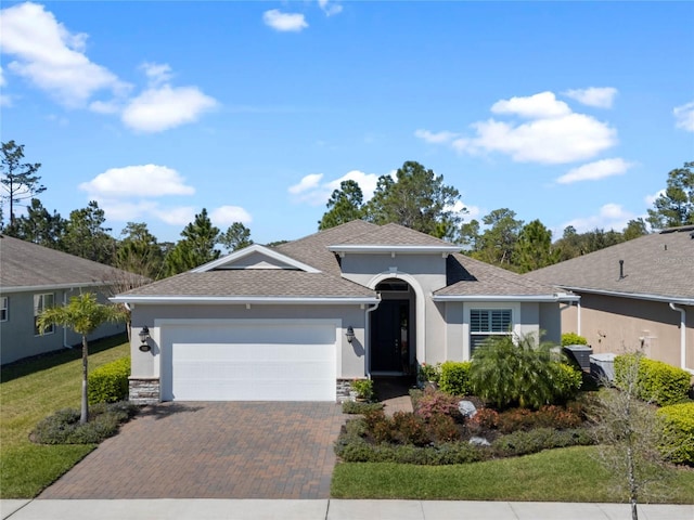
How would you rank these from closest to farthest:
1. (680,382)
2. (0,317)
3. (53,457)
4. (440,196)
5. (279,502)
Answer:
(279,502)
(53,457)
(680,382)
(0,317)
(440,196)

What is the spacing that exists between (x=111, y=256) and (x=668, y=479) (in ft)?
166

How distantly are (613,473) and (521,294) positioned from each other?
6.49 meters

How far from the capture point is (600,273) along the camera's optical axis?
68.0ft

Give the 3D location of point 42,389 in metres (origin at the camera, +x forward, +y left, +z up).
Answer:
(14.96, 8.67, -3.69)

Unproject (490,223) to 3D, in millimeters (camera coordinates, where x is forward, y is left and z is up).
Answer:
(54375, -14878, 3762)

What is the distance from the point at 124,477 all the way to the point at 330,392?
5.86 meters

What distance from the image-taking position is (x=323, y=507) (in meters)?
7.62

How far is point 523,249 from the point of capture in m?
30.7

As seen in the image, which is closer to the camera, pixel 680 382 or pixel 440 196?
pixel 680 382

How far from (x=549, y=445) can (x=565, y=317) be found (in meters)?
14.5

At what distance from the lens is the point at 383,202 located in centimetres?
4803

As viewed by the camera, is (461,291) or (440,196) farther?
(440,196)

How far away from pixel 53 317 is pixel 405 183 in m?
38.3

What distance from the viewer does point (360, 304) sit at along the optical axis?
13.5 metres

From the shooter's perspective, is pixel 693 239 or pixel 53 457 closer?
pixel 53 457

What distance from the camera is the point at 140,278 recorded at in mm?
24828

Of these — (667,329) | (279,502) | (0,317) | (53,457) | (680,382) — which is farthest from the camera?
(0,317)

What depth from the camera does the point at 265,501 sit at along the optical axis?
7867 millimetres

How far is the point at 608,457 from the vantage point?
7270mm

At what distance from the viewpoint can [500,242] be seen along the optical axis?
52.3 m

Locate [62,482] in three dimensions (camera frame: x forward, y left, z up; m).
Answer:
(8.62, 4.67, -3.66)

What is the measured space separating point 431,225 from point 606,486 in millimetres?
39849
